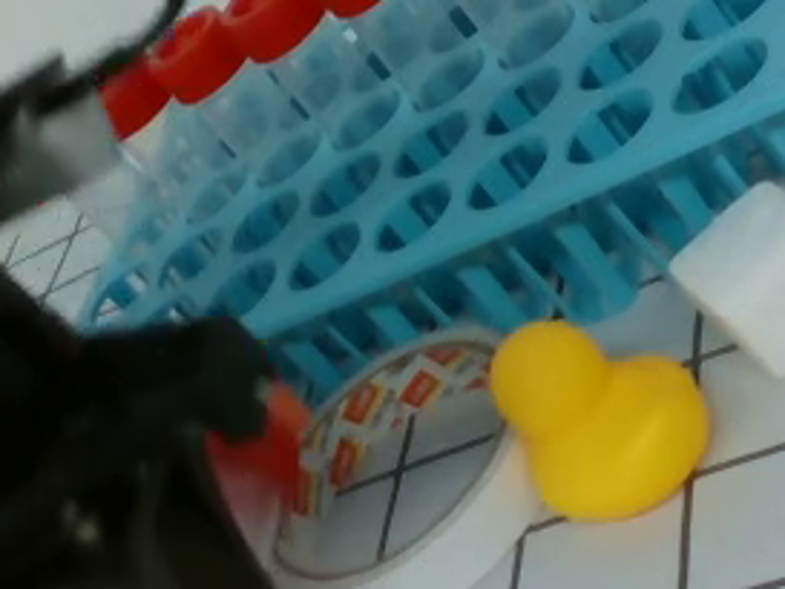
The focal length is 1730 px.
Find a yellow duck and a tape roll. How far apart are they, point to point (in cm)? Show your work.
Yellow duck: at (588, 409), depth ≈ 39.4 cm
Tape roll: at (401, 469), depth ≈ 46.1 cm
Offset in the image plane ≈ 4.6 cm
Depth offset = 46.1 - 39.4 = 6.7 cm
Distance = √(offset in the image plane² + depth offset²) = √(4.6² + 6.7²) = 8.1 cm
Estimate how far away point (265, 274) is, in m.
0.50
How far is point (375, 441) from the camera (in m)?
0.48
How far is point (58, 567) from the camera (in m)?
0.37
